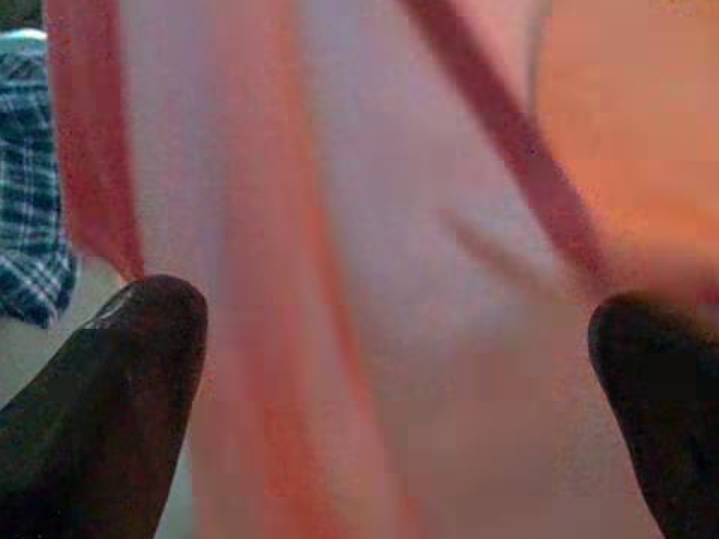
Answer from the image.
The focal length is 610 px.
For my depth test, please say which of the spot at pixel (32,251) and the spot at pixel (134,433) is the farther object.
spot at pixel (32,251)
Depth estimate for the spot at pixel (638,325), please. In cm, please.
8.8
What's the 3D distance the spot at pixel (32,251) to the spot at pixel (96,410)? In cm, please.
30.0
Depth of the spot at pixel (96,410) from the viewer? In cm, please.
6.4
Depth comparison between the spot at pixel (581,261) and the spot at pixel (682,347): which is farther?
spot at pixel (581,261)
